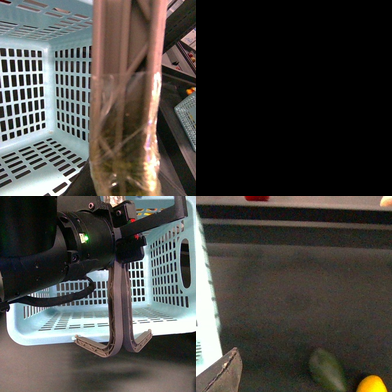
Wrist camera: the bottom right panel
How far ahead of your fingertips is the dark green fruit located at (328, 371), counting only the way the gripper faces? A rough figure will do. 23 centimetres along the approach axis.
